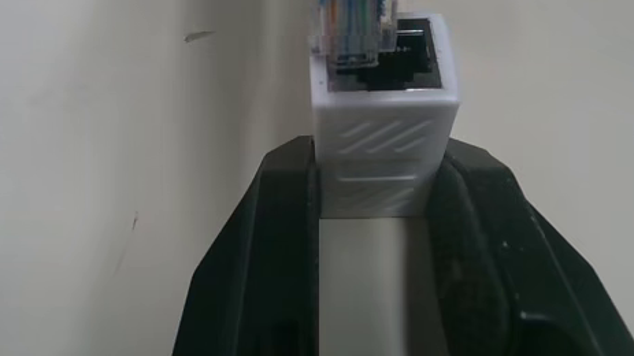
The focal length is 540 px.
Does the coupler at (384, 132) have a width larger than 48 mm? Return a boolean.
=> False
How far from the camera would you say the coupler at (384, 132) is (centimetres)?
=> 7.6 cm, roughly.
